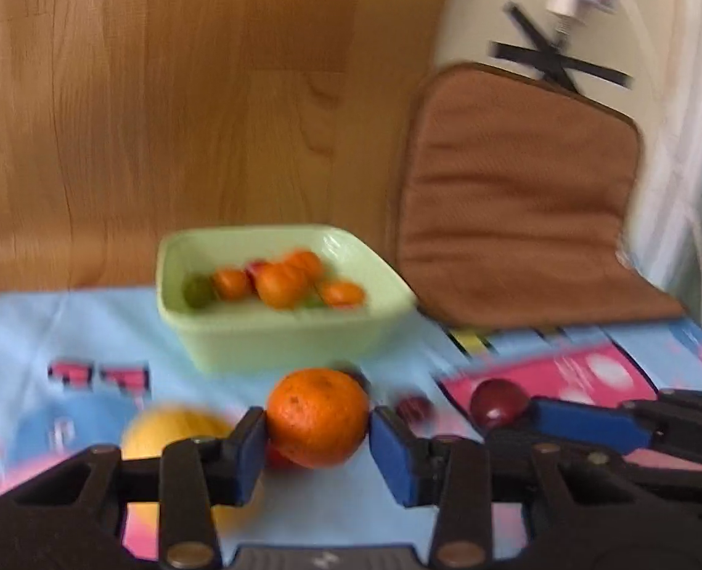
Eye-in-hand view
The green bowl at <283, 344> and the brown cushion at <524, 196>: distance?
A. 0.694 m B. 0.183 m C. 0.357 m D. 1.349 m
C
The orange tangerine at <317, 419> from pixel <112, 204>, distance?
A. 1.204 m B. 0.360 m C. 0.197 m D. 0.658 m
B
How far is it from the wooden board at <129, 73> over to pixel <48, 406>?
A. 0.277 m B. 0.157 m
A
